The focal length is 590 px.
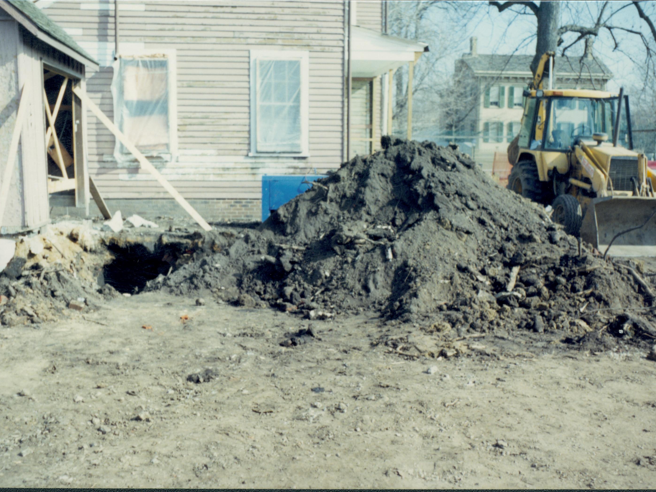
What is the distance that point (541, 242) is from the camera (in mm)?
8186

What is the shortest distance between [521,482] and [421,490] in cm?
63

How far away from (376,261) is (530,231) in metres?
2.36

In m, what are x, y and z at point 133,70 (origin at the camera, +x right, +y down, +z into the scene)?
(-4.24, -3.83, 12.80)

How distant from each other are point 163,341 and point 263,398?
5.99 ft

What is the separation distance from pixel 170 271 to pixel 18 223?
221 cm

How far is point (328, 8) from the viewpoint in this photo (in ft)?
43.4

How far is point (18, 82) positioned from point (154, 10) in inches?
226

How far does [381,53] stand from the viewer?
44.3 feet

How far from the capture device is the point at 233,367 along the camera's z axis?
5.33 m

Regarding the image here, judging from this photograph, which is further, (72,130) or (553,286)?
(72,130)

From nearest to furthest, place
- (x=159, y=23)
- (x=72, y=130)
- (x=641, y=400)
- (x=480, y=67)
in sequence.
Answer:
(x=641, y=400)
(x=72, y=130)
(x=159, y=23)
(x=480, y=67)

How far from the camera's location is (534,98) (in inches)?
467

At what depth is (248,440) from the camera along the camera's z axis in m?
3.91

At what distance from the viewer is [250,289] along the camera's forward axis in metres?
8.11

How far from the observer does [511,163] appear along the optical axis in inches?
529

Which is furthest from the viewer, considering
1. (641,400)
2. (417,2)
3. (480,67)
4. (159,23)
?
(480,67)

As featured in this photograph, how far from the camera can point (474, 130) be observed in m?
44.5

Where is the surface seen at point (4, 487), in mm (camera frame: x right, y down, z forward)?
(-1834, 1371, 3318)

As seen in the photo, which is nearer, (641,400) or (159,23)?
(641,400)

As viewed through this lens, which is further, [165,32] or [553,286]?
[165,32]

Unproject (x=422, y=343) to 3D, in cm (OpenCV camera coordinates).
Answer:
(96, 99, 598)

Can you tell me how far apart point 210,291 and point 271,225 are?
5.77 ft
